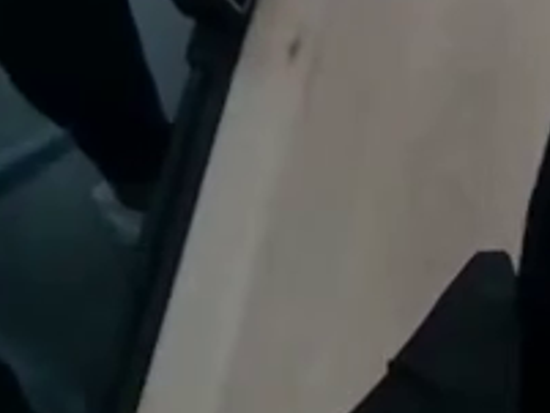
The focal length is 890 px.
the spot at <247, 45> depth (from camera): 396 mm
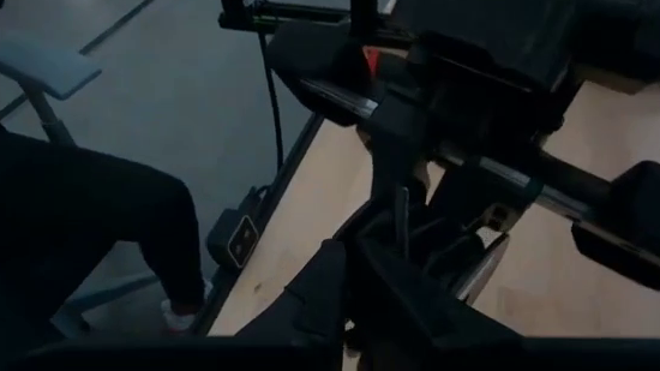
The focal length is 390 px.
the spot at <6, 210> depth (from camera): 590 mm
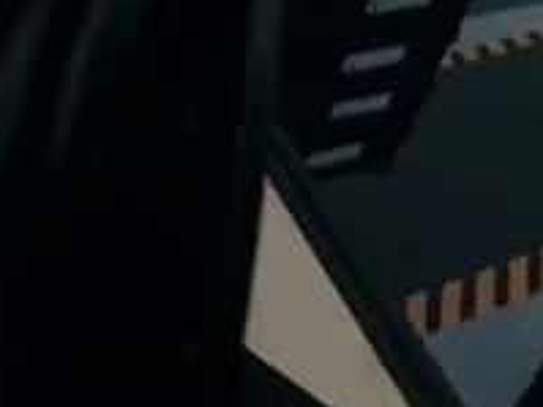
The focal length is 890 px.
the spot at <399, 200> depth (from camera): 1431 mm
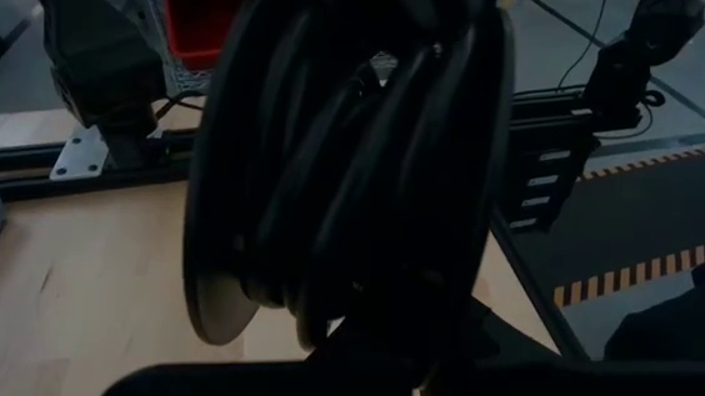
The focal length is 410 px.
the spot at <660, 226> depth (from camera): 1341 mm
